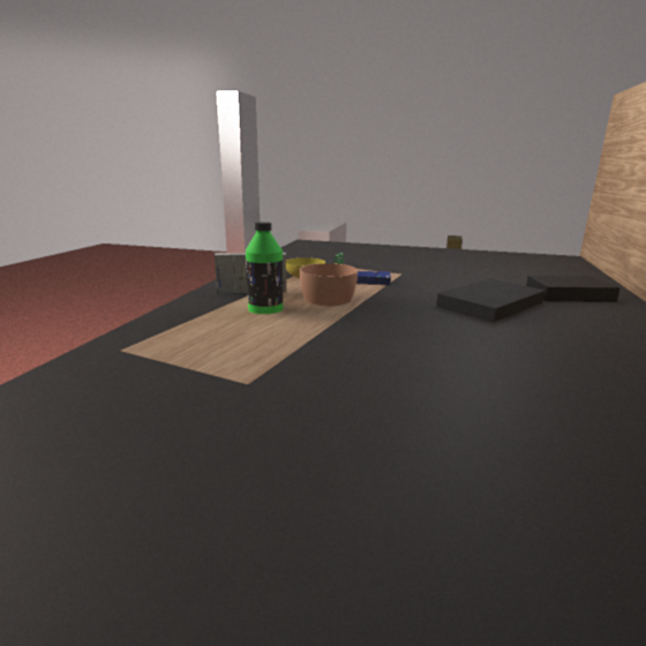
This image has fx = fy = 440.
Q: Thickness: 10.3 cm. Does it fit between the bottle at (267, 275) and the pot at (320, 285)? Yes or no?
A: no
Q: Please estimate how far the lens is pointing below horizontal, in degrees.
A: 20
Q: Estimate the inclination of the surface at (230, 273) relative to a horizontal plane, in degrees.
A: 90
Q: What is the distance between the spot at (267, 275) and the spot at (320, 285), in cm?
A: 11.1
